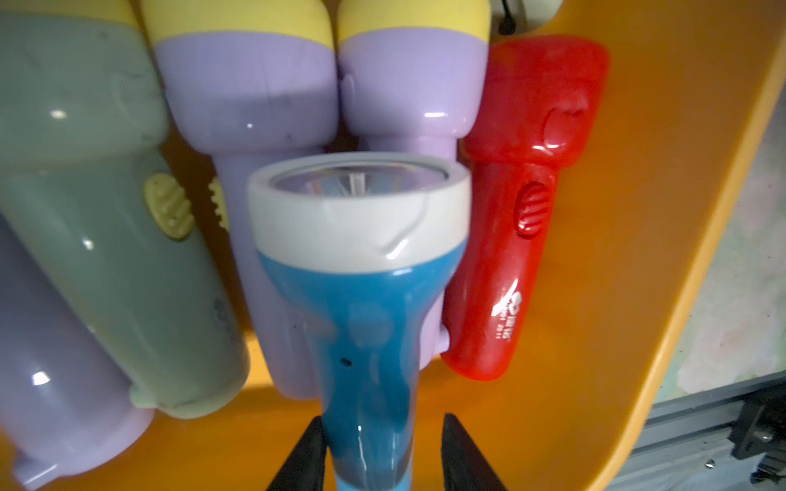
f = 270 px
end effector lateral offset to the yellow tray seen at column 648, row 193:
right 8 cm
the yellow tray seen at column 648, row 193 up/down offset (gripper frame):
up 7 cm
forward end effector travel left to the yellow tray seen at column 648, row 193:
2 cm
